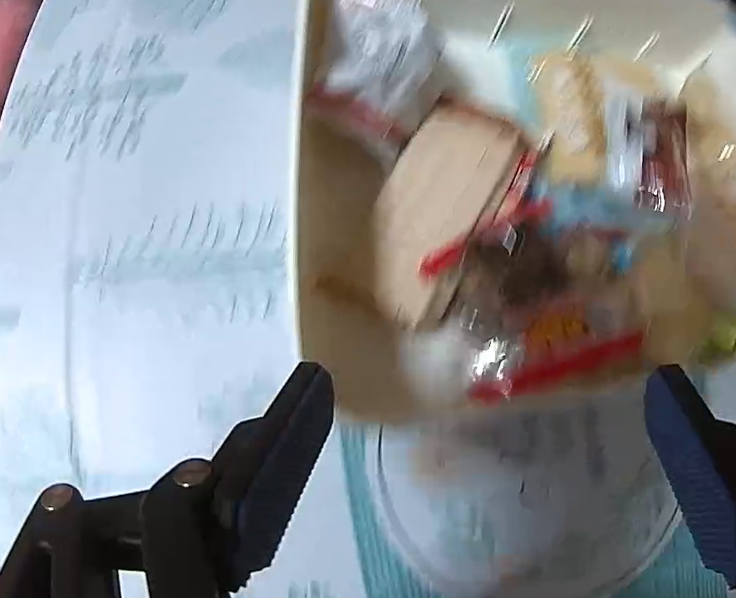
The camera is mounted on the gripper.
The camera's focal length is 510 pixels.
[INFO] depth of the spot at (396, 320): 8.9 inches
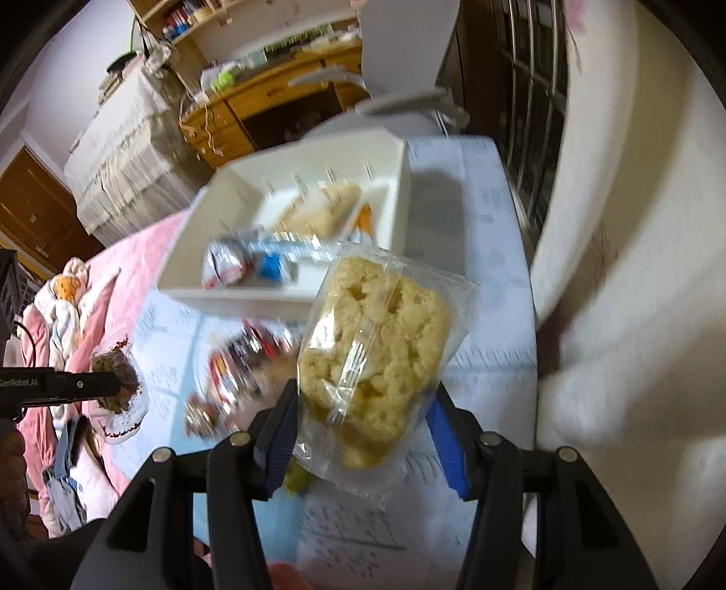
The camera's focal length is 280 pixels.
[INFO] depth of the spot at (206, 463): 2.6 inches
